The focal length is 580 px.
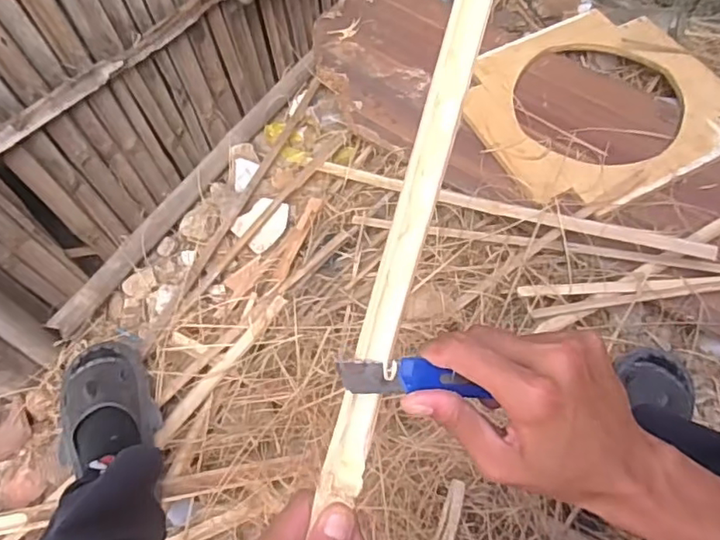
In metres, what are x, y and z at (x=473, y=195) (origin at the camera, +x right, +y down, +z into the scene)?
(0.213, -0.139, 1.077)

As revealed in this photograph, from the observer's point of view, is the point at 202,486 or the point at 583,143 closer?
the point at 202,486

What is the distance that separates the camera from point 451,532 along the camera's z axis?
82.3cm

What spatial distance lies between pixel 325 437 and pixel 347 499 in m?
0.568

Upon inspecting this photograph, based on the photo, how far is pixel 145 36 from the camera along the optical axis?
3.062 feet

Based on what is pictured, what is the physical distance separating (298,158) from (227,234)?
22.2cm

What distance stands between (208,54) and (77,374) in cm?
60.8

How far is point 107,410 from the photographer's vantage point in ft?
2.827

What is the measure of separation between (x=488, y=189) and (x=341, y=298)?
0.344 meters

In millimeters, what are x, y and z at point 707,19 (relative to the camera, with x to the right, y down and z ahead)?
(804, -579, 1308)

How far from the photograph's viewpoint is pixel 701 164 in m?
1.053

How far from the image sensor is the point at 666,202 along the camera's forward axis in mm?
1015

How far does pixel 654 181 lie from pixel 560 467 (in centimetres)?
88.7

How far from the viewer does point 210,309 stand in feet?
3.350

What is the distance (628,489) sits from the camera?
12.63 inches

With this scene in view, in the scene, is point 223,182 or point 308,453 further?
point 223,182

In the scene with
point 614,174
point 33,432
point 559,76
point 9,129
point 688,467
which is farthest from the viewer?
point 559,76

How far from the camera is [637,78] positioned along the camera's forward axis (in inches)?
48.59

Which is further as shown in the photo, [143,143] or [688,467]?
[143,143]

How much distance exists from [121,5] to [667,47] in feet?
3.379

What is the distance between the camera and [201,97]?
110.0cm

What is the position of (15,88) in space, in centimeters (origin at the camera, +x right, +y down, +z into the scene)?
(-47.9, -25.3, 80.3)

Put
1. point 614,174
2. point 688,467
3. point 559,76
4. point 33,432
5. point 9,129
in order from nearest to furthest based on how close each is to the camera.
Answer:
point 688,467 < point 9,129 < point 33,432 < point 614,174 < point 559,76
